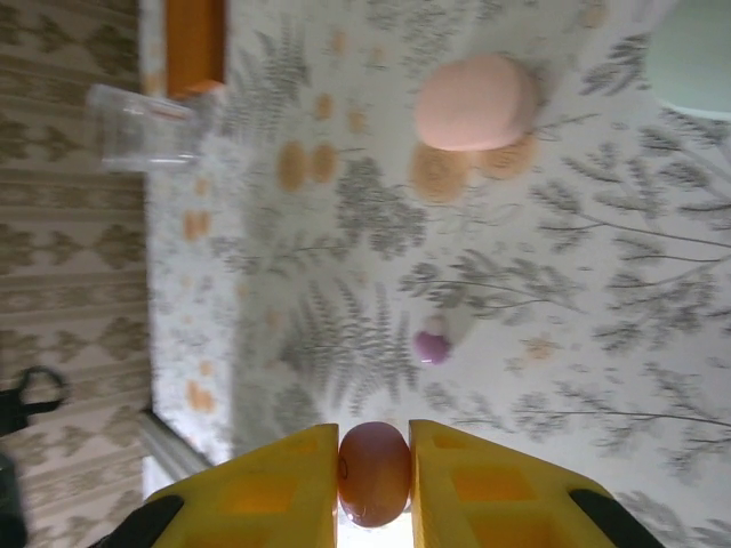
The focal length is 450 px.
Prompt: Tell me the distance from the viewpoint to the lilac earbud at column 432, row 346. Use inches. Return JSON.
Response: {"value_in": 9.7}

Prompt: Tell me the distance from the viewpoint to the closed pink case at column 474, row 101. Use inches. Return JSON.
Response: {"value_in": 7.9}

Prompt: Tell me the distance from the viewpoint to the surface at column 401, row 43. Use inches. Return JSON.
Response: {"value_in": 10.4}

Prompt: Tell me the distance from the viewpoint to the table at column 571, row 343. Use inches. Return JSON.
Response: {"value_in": 7.9}

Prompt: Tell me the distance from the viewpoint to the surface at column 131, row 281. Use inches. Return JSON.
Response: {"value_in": 27.0}

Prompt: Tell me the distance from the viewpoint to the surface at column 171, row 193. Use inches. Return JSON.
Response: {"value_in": 21.5}

